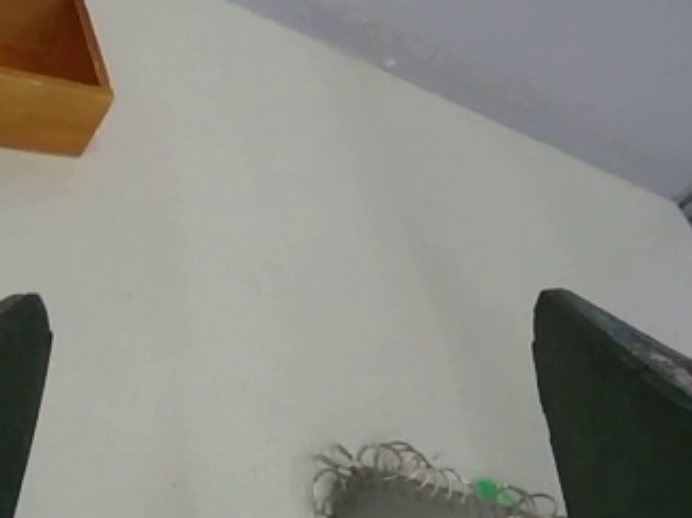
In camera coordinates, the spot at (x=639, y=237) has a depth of 850 mm.
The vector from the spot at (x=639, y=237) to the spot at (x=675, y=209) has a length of 151 mm.
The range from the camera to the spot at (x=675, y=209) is 971 mm.
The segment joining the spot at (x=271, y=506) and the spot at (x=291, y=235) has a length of 185 mm.
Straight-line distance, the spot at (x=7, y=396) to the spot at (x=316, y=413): 320 mm.
